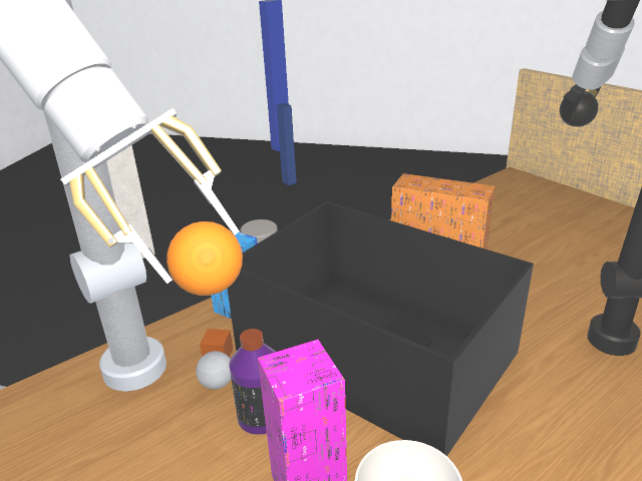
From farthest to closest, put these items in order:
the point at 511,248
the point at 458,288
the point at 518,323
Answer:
the point at 511,248 > the point at 458,288 > the point at 518,323

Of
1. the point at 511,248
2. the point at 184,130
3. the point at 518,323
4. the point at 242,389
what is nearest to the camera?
the point at 184,130

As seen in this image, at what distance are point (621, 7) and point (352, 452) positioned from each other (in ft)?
2.47

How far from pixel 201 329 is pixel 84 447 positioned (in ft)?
0.91

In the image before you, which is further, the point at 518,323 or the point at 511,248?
the point at 511,248

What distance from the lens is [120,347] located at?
85.6 cm

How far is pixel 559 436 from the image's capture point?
77.3 centimetres

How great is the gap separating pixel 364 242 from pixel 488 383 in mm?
327

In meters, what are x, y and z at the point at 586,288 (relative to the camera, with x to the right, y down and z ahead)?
(0.496, 0.089, 1.067)

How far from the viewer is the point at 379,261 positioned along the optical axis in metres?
1.01

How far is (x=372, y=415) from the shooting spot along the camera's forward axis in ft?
2.61

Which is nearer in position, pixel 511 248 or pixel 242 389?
pixel 242 389

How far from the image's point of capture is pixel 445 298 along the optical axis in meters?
0.96

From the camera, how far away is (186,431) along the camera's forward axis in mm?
805

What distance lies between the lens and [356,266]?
3.463 ft

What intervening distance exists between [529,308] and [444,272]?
0.20m

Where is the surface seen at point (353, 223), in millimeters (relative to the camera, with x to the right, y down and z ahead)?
(58, -29, 1015)

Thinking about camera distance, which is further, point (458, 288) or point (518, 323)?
point (458, 288)

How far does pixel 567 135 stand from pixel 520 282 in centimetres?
75.9

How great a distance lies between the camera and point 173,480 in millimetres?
735

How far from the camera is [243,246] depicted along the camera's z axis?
3.016 ft

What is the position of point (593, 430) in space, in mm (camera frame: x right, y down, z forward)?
(372, 260, 779)

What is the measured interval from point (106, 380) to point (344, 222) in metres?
0.47
